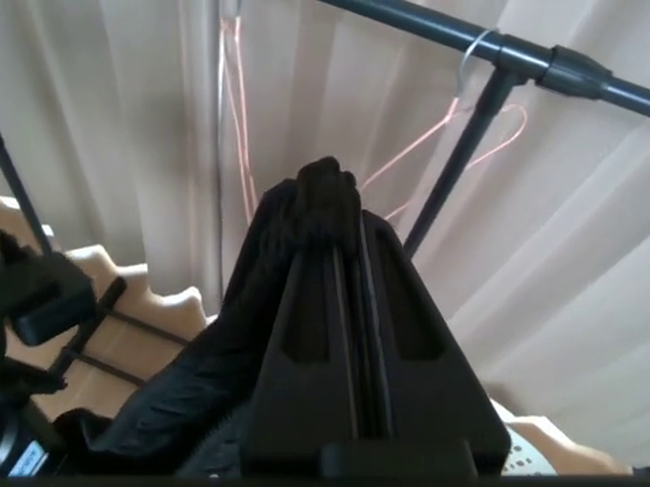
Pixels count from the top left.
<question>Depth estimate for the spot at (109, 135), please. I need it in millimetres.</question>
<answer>Roughly 997 mm.</answer>
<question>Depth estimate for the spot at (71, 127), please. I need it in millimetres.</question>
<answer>Roughly 1018 mm.</answer>
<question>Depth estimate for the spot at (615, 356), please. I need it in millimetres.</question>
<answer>Roughly 1038 mm.</answer>
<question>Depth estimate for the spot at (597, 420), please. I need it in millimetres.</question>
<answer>Roughly 1296 mm.</answer>
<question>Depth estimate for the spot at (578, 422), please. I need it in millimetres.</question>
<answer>Roughly 1345 mm.</answer>
